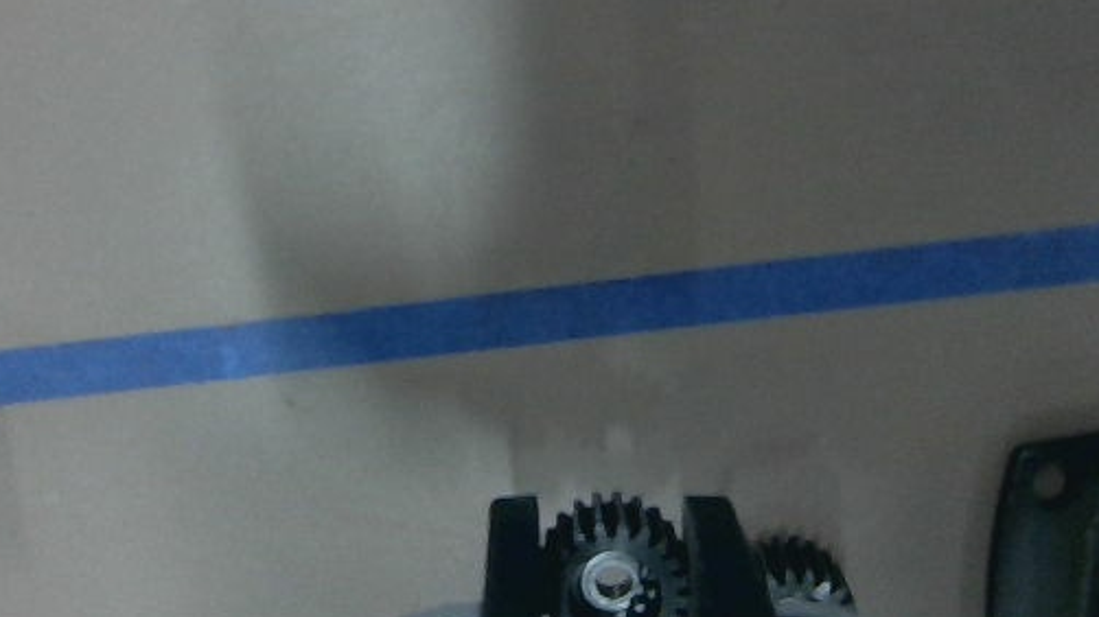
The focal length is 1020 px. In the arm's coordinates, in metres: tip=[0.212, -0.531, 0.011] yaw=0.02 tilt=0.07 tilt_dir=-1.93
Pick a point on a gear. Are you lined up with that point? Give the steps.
Gear: at (614, 589)
Going straight down, the gripper lands at: (610, 560)
Gap right in the picture ≈ 0.000 m
Gap up in the picture ≈ 0.002 m
Picture right, in the arm's axes = (cos(yaw), sin(yaw)) = (cos(0.02), sin(0.02)) = (1.000, 0.020)
Picture up, in the arm's axes = (-sin(yaw), cos(yaw)) = (-0.020, 1.000)
Move = gap right × picture right + gap up × picture up = 0.000 × (1.000, 0.020) + 0.002 × (-0.020, 1.000) = (0.000, 0.002) m
Target = tip + move = (0.212, -0.531) + (0.000, 0.002) = (0.212, -0.529) m
Distance to move = √(0.000² + 0.002²) = 0.002 m
Lined up (within 0.02 m)? 0.002 < 0.02, so yes
